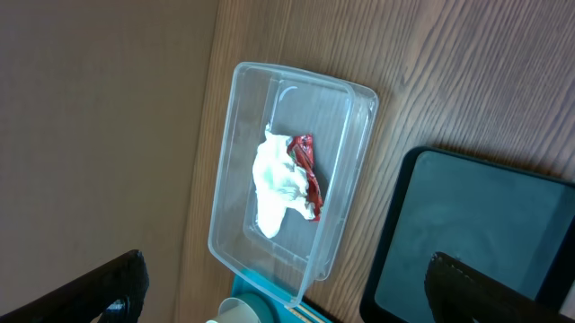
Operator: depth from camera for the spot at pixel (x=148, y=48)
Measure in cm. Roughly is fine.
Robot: Roughly 49 cm
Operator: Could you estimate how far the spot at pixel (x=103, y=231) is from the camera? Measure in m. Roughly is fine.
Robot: Roughly 0.53 m
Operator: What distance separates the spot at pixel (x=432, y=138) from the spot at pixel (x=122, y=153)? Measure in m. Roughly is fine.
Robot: Roughly 0.49 m
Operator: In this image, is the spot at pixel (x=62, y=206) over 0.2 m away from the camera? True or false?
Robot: True
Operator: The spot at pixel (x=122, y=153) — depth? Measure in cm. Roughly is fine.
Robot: Roughly 51 cm
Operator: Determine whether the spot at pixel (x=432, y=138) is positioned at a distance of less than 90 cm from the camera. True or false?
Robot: True
